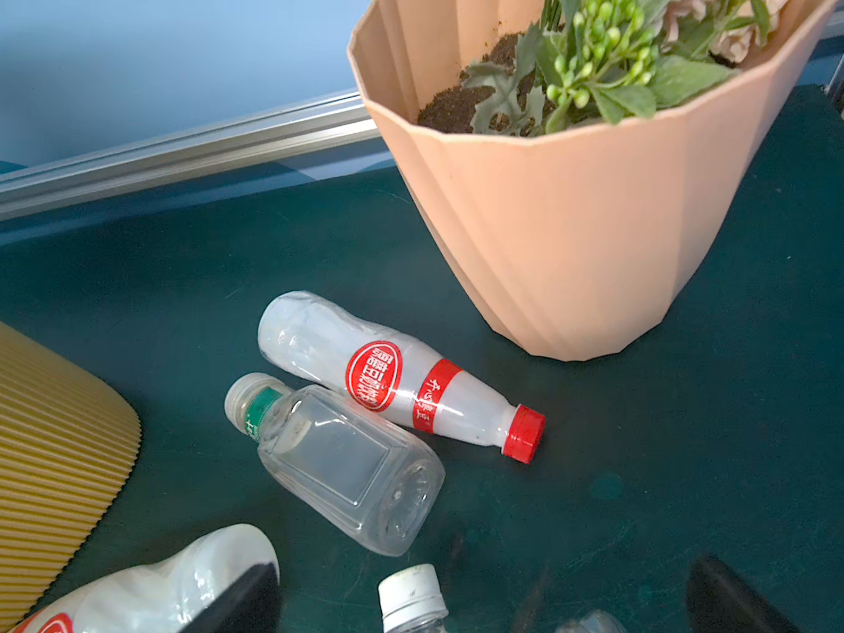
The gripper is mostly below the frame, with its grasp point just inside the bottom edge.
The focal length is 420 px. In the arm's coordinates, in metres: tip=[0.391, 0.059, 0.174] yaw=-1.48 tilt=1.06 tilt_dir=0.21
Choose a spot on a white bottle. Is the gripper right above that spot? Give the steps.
White bottle: pixel (387, 382)
Where the gripper would land: (529, 613)
Gap right in the image ≈ -0.073 m
Gap up in the image ≈ 0.114 m
Image right, in the arm's axes = (cos(yaw), sin(yaw)) = (cos(-1.48), sin(-1.48)) = (0.091, -0.996)
Image up, in the arm's axes = (-sin(yaw), cos(yaw)) = (0.996, 0.091)
Move = gap right × image right + gap up × image up = -0.073 × (0.091, -0.996) + 0.114 × (0.996, 0.091) = (0.107, 0.083) m
Target = tip + move = (0.391, 0.059) + (0.107, 0.083) = (0.498, 0.142) m
Distance to move = √(0.107² + 0.083²) = 0.135 m
Lined up (within 0.02 m)? 0.135 ≥ 0.02, so no
